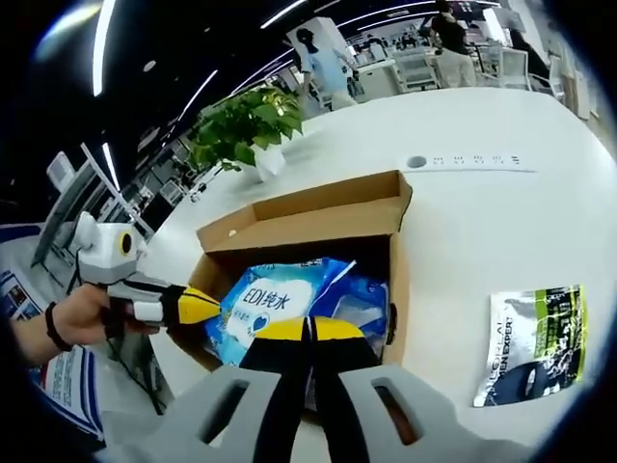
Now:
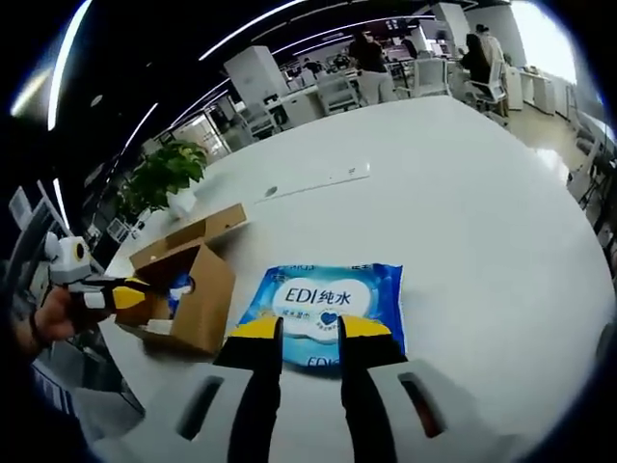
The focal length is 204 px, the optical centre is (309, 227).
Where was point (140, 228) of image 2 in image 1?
[201, 190]
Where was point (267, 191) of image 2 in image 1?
[408, 161]
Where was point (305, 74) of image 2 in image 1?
[374, 49]
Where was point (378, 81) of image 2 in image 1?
[459, 63]
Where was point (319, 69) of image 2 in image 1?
[385, 46]
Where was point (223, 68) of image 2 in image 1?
[286, 37]
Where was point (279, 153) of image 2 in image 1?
[397, 118]
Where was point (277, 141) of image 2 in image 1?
[383, 106]
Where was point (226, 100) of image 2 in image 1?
[288, 72]
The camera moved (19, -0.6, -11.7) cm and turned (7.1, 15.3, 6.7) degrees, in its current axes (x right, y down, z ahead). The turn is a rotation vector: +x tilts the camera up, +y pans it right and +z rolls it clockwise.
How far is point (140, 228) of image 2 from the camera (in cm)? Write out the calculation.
Match in image 1: (201, 190)
Lens distortion: too large to triangulate
Estimated depth ≈ 100.7 cm
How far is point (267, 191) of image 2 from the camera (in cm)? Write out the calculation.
Match in image 1: (408, 161)
Lens distortion: too large to triangulate
Estimated depth ≈ 51.9 cm
